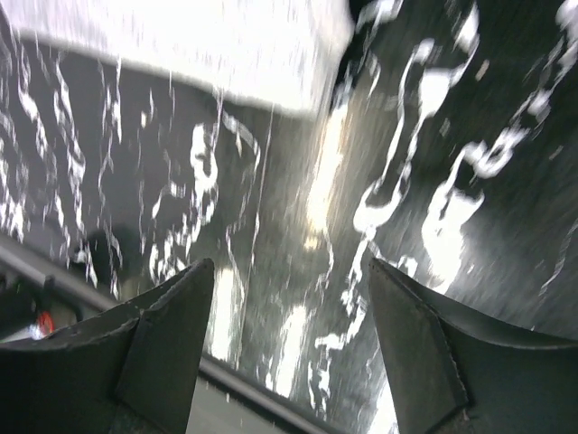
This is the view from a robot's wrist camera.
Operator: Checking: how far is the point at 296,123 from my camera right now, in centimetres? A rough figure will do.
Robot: 21 centimetres
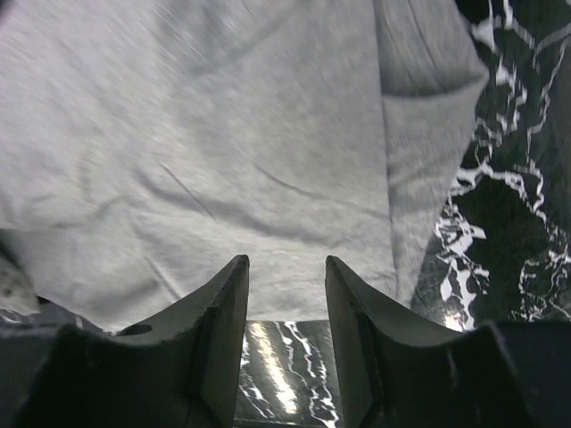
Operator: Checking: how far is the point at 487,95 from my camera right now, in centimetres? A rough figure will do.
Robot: 16 centimetres
